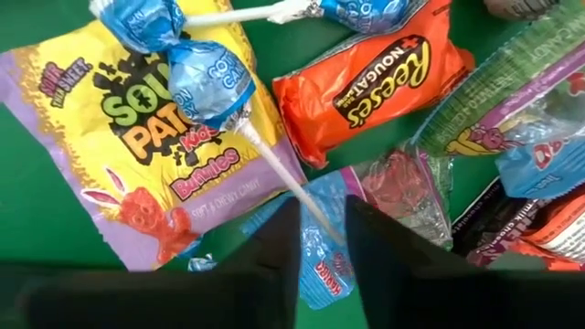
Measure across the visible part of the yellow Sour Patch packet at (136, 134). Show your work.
Physical size ≈ 7.1 cm
Endpoints: (62, 36), (208, 229)
Apparent size = √((208 - 62)² + (229 - 36)²) = 242 px
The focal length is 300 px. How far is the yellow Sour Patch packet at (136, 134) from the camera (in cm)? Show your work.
Distance from the camera = focal length · physical size / apparent size = 300 · 7.1 / 242 = 8.8 cm
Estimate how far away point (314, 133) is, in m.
0.10
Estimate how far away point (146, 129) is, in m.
0.09
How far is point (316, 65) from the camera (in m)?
0.10
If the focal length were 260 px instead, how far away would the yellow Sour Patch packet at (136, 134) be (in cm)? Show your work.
Distance from the camera = focal length · physical size / apparent size = 260 · 7.1 / 242 = 7.6 cm
